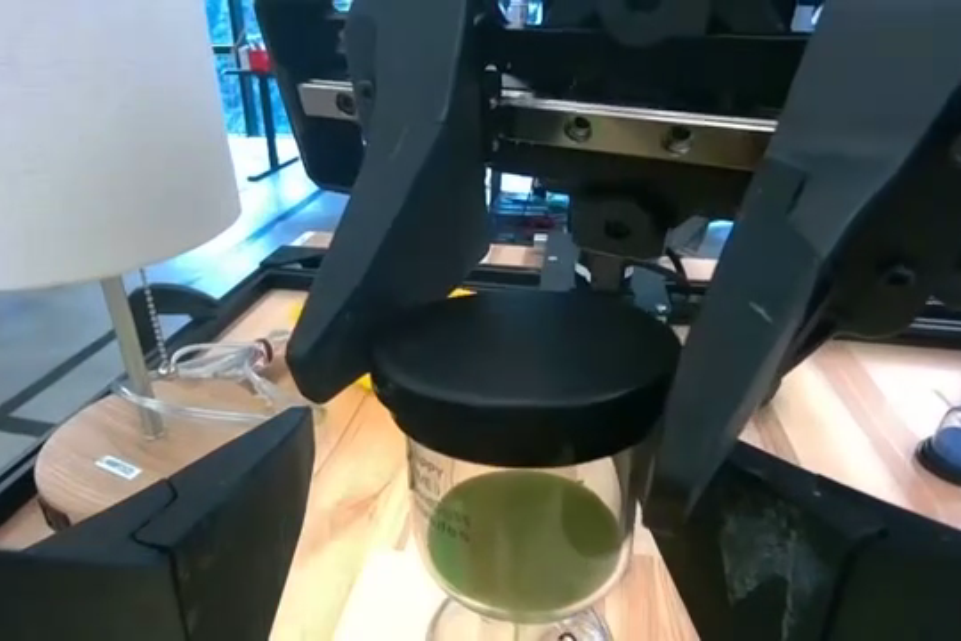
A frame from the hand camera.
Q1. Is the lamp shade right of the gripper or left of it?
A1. Left, that's it.

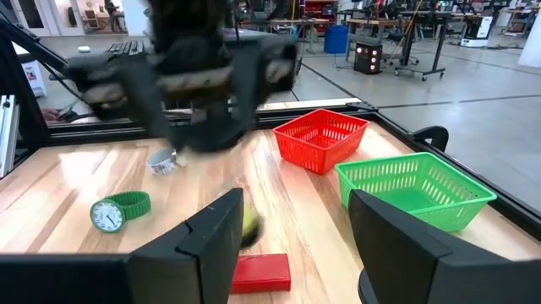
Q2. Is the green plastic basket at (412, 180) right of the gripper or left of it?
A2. Right, that's it.

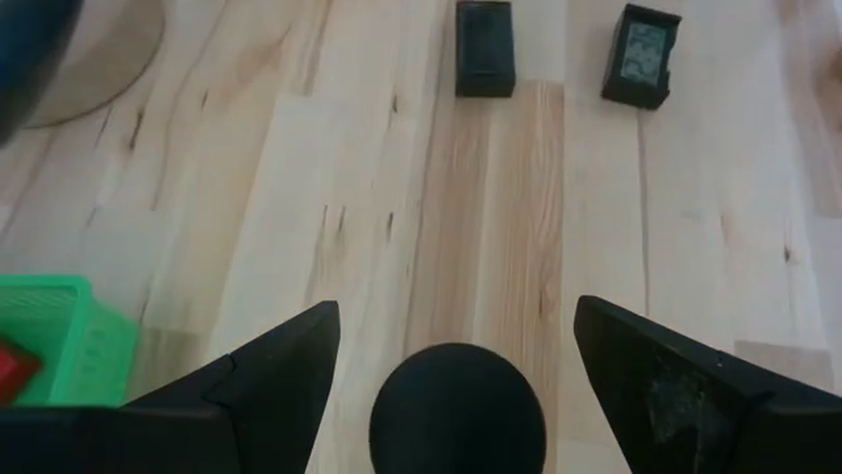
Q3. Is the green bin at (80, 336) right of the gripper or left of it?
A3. Left, that's it.

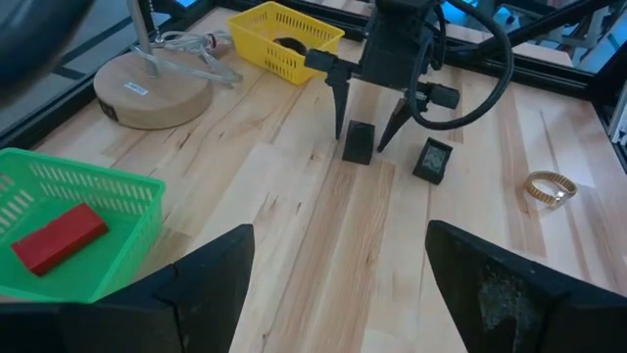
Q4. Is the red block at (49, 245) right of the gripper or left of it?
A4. Left, that's it.

